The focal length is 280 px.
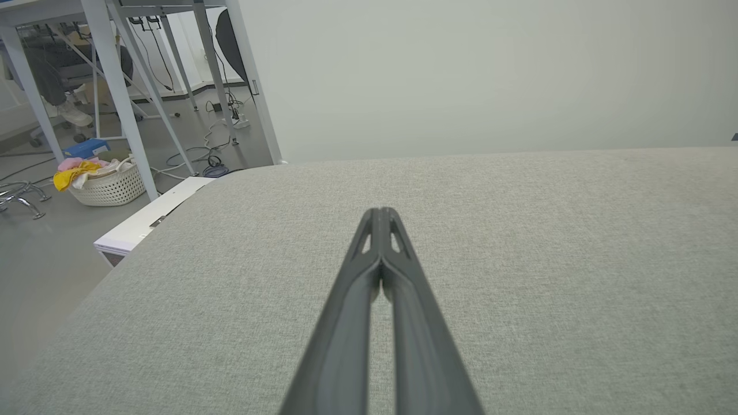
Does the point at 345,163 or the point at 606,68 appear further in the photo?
the point at 606,68

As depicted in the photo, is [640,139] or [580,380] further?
[640,139]

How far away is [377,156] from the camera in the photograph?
2.452ft

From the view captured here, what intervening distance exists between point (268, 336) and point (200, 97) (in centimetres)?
295.0

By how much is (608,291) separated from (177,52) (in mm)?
2848

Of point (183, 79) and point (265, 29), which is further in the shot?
point (183, 79)

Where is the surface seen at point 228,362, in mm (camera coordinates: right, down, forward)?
(-110, 129, 214)

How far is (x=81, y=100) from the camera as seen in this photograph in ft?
6.90

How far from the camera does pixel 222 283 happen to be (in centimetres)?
27.7

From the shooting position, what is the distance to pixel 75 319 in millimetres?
270

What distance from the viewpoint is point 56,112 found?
2.05 metres

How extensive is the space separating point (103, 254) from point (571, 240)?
0.99 m

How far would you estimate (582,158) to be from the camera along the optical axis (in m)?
0.42

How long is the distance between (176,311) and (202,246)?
91 millimetres

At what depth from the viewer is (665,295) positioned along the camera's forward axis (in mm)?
214

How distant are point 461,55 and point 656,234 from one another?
0.47 m

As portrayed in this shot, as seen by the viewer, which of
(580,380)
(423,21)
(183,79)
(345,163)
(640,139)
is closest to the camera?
(580,380)

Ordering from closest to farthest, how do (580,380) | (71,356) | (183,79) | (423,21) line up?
(580,380), (71,356), (423,21), (183,79)

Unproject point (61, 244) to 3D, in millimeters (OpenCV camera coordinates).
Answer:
(-1214, 186, 1044)

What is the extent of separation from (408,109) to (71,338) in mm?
659

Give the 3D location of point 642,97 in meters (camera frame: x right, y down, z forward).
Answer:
(0.603, -0.219, 0.587)

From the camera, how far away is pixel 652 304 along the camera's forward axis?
0.689 ft

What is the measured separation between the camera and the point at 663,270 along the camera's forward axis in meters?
0.23
